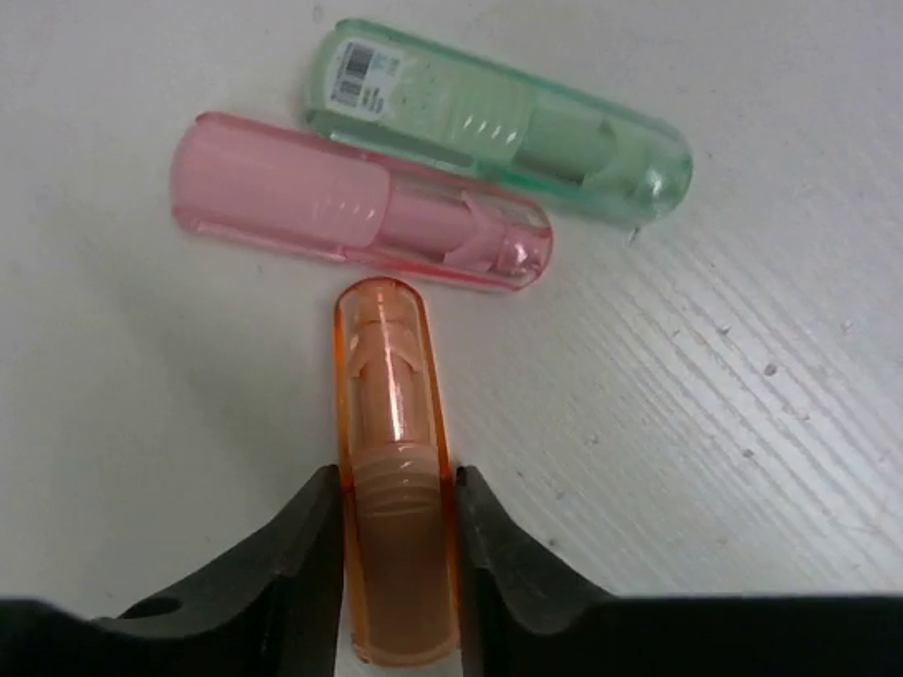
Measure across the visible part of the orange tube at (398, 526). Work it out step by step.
Real size ≈ 8.4 cm
Opposite edges: (381, 277), (408, 666)
Apparent size = √((408 − 381)² + (666 − 277)²) = 390 px
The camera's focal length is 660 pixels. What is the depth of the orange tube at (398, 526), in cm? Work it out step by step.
Depth = focal length × real size ÷ apparent size = 660 × 8.4 ÷ 390 = 14.2 cm
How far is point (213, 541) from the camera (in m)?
0.155
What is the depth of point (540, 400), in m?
0.148
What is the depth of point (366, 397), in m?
0.140
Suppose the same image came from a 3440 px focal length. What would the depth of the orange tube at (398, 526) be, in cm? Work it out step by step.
Depth = focal length × real size ÷ apparent size = 3440 × 8.4 ÷ 390 = 74.1 cm
